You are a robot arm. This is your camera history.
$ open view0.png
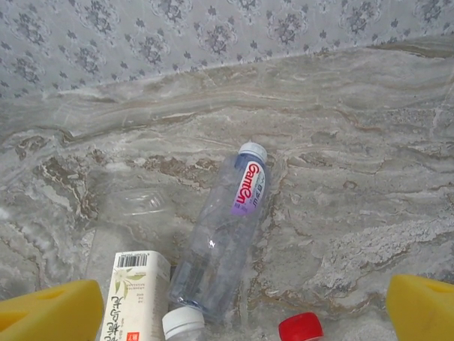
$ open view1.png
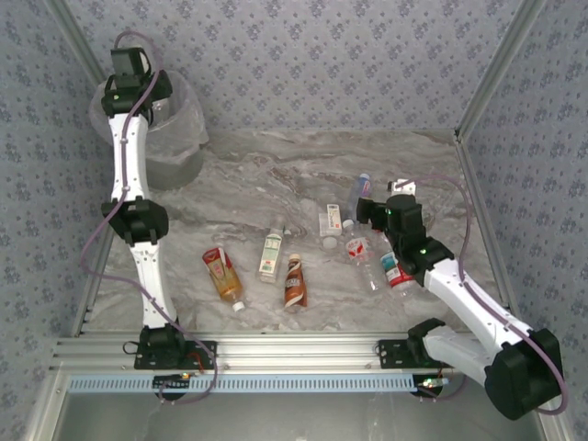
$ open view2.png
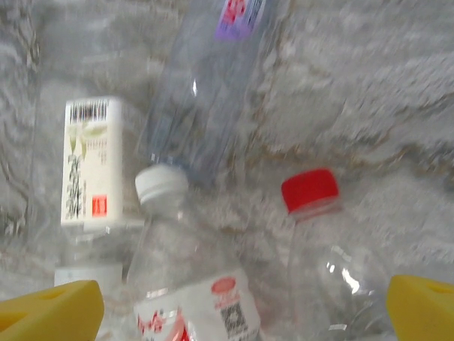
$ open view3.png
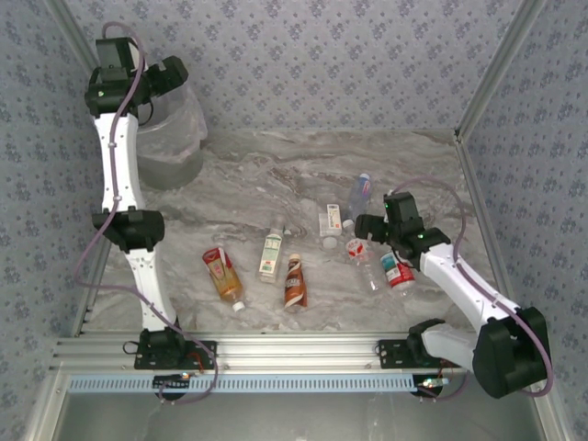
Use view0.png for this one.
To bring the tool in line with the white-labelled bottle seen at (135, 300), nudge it left.
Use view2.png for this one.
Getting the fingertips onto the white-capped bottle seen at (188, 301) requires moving 3 centimetres to the left, 4 centimetres down and 3 centimetres forward.
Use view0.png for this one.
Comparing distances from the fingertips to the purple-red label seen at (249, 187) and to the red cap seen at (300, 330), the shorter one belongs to the red cap.
